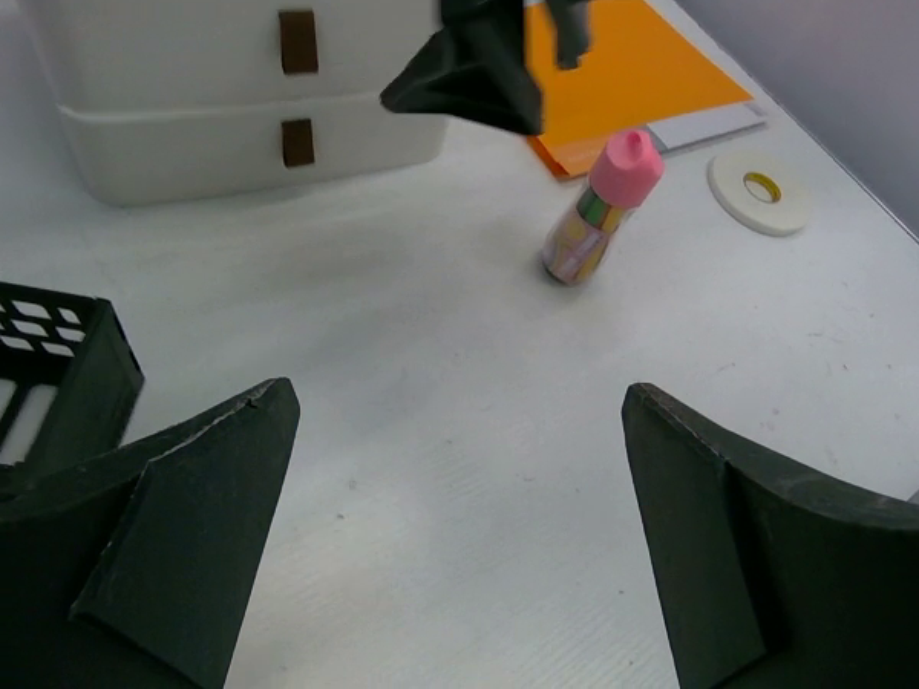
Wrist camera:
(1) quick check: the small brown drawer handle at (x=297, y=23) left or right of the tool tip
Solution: To center on the small brown drawer handle at (x=297, y=23), the arm must translate left.
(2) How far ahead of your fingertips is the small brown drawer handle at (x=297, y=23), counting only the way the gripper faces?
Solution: Along the tool axis, the small brown drawer handle at (x=297, y=23) sits beyond the tool tip by 276 mm.
